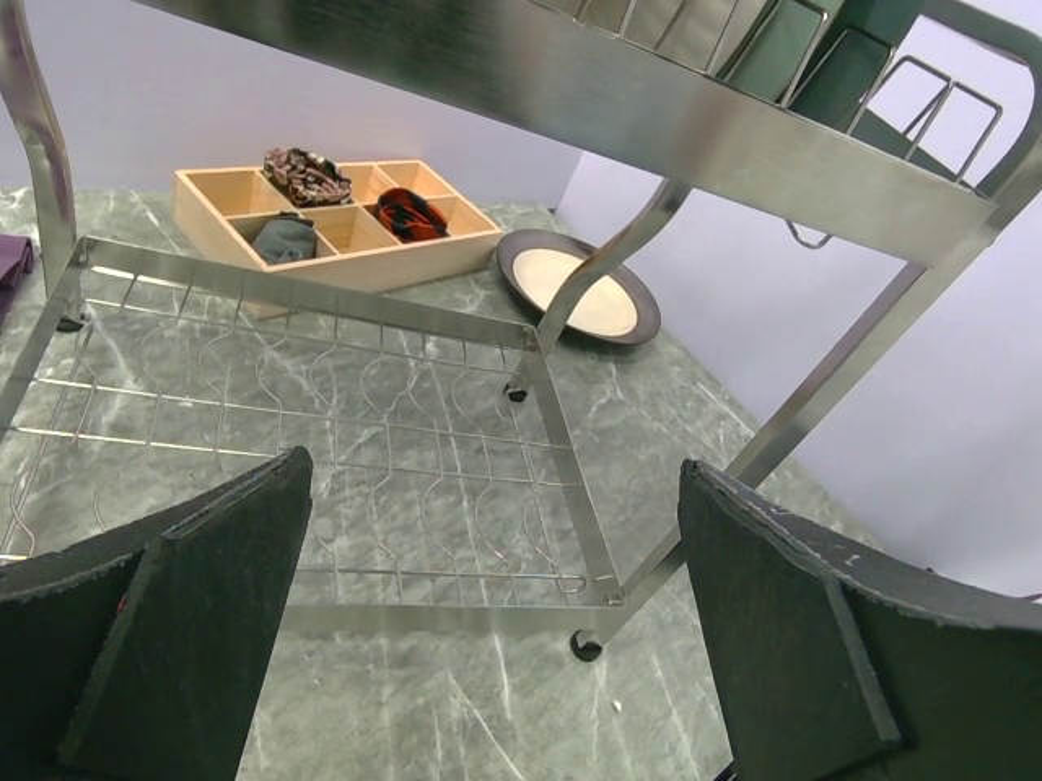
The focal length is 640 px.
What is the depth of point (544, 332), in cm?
60.0
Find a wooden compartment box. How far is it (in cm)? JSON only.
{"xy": [222, 204], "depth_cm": 62.9}
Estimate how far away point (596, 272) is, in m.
0.564
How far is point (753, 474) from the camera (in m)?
0.336
